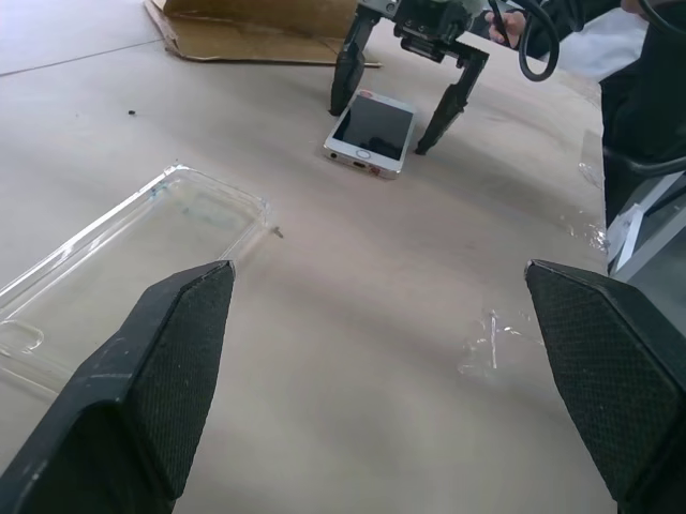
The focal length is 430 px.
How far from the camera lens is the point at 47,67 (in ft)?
0.871

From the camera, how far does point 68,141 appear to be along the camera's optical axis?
0.217 m

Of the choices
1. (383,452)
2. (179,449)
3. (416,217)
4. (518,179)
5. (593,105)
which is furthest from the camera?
(593,105)

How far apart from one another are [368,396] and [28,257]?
0.140 meters

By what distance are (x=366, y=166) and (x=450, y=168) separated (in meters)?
0.071

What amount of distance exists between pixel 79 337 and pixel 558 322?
14.7cm

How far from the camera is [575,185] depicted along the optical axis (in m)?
0.337

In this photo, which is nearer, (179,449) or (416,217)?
(179,449)

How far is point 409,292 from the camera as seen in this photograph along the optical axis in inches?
7.89

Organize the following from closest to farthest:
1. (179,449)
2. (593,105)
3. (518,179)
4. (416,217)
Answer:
(179,449)
(416,217)
(518,179)
(593,105)

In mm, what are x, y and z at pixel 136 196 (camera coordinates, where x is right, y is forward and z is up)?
(-99, 201, 30)

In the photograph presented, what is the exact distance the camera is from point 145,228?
0.188 meters

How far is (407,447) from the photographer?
14.3 cm

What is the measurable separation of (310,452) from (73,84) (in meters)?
0.264

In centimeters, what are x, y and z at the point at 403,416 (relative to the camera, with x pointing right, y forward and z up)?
(2.2, 15.2, -5.7)

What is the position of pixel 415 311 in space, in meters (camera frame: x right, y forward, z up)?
(0.033, 0.192, -0.024)

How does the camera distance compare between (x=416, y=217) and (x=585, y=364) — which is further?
(x=416, y=217)

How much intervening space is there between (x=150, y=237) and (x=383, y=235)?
115 millimetres

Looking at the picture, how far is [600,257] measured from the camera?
269 mm

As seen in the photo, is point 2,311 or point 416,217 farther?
point 416,217

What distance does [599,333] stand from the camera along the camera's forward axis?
0.234 feet

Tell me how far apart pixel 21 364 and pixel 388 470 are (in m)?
0.121

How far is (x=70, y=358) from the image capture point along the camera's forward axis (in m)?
0.138
